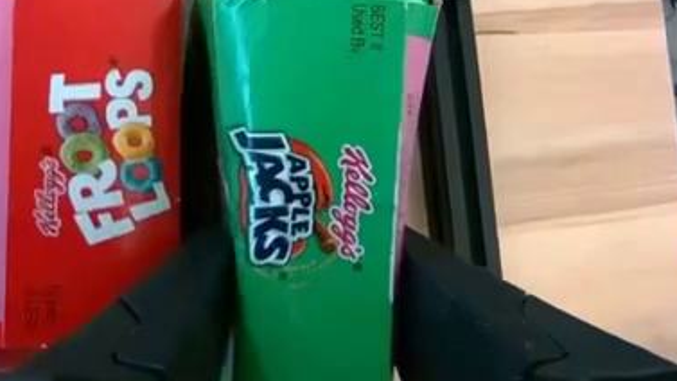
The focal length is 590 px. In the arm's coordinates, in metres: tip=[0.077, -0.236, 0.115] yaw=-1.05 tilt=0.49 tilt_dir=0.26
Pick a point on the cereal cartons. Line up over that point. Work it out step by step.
Cereal cartons: at (307, 194)
Spot straight below the gripper: (317, 253)
Error right in the picture ≈ -0.007 m
Error up in the picture ≈ 0.010 m
Picture right, in the arm's axes = (cos(yaw), sin(yaw)) = (cos(-1.05), sin(-1.05)) = (0.498, -0.867)
Picture up, in the arm's axes = (-sin(yaw), cos(yaw)) = (0.867, 0.498)
Move = error right × picture right + error up × picture up = -0.007 × (0.498, -0.867) + 0.010 × (0.867, 0.498) = (0.005, 0.011) m
Target = tip + move = (0.077, -0.236) + (0.005, 0.011) = (0.082, -0.225) m
Distance to move = √(0.005² + 0.011²) = 0.012 m
Lined up before the move (within 0.02 m)? 0.012 < 0.02, so yes
